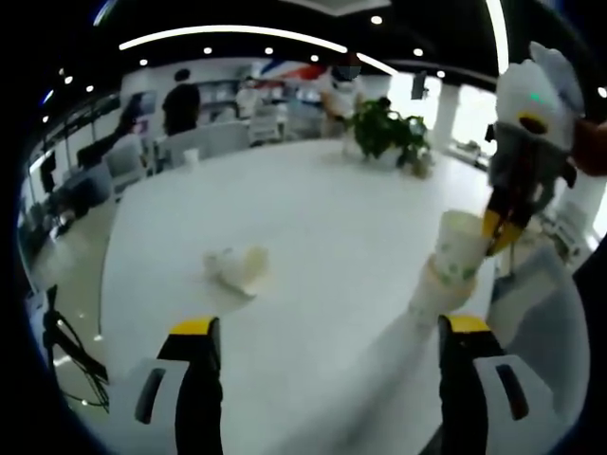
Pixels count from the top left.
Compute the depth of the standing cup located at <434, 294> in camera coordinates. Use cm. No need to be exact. I'd say 21 cm.
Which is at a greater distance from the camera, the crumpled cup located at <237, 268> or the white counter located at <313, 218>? My answer is the white counter.
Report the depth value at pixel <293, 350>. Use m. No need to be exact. Around 0.22 m.
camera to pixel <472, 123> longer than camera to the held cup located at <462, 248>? Yes.
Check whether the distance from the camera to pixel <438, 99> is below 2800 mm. No.
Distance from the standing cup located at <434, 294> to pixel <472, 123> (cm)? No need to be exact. My estimate is 520 cm.
